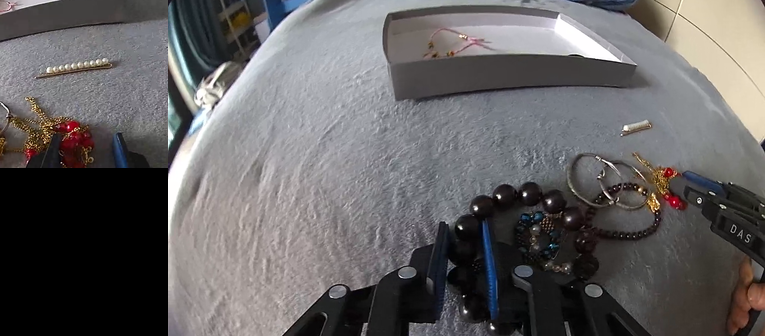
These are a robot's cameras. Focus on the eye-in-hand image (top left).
### The pearl hair pin @ 78,68 — depth?
Roughly 16.9 cm.

### Looking at this photo, is point 81,58 farther from the camera than point 120,142?
yep

### Which of point 139,126 and point 53,165 is the camera farther from?
My answer is point 139,126.

### Figure out whether point 130,1 or point 26,71 is nearer the camera.
I'd say point 26,71.

### Give me the range from the camera to point 42,148.
About 12.1 cm.

### Can you measure the pearl hair pin @ 78,68 to point 120,142?
8.6 cm or so.

### How much distance lies between point 26,71 and point 130,1, point to point?
Estimated: 17.7 cm.

